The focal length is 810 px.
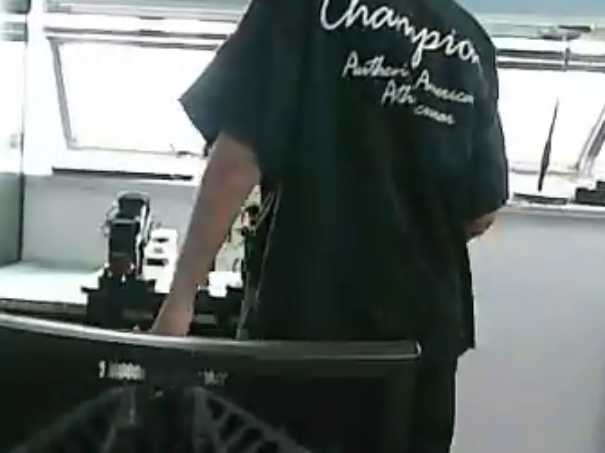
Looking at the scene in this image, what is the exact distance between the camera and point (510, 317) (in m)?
2.25

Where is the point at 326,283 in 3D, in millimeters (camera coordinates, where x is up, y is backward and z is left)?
(-69, -994, -30)

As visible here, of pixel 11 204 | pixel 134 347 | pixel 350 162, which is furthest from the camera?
pixel 11 204

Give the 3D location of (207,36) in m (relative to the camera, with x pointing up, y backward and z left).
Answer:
(0.511, -2.202, 0.255)

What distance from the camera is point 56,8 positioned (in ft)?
7.13

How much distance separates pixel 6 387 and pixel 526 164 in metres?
1.74

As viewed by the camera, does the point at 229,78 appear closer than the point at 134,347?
No

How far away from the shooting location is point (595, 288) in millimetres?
2243

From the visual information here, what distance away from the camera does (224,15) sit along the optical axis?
2184mm

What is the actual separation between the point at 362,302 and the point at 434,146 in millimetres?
215

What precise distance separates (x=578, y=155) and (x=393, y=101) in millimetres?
1358

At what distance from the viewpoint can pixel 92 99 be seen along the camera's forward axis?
2.23 meters

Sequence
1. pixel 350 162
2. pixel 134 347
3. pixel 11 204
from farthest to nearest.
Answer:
pixel 11 204 > pixel 350 162 > pixel 134 347

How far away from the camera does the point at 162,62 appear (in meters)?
2.21

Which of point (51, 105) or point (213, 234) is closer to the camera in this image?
point (213, 234)

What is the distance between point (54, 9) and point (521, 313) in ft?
4.92

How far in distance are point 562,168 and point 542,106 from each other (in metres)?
0.17

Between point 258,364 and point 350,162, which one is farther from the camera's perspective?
point 350,162

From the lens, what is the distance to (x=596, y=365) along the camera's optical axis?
225.9 centimetres

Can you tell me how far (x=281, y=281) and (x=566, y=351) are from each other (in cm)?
147.7

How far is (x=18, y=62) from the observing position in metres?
2.06

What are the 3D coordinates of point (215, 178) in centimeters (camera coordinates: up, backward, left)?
(6.1, -103.1, 11.1)

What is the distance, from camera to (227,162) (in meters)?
1.02
